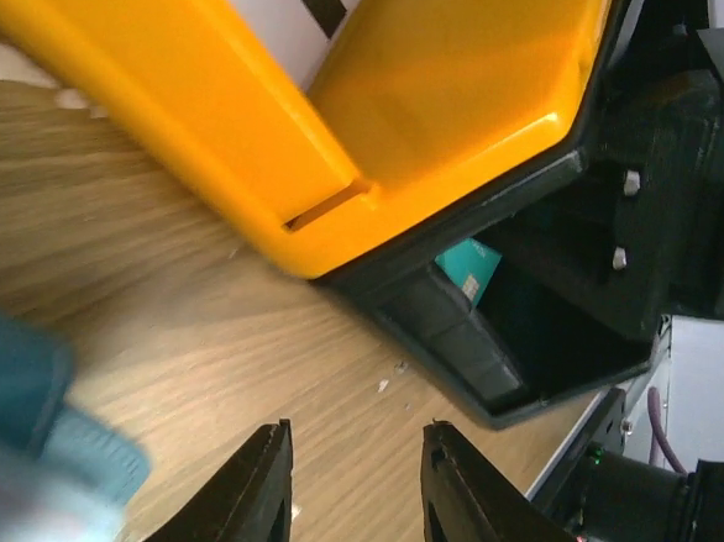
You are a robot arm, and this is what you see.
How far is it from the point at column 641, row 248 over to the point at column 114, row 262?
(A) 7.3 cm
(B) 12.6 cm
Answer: B
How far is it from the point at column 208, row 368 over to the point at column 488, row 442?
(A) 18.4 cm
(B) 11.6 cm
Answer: A
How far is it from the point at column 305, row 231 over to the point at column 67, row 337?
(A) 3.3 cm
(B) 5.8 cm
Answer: B
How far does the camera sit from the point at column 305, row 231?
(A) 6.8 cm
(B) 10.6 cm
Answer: B
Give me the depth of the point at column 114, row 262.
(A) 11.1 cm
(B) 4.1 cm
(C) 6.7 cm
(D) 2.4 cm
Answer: A
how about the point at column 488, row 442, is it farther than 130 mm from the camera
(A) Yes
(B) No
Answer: A
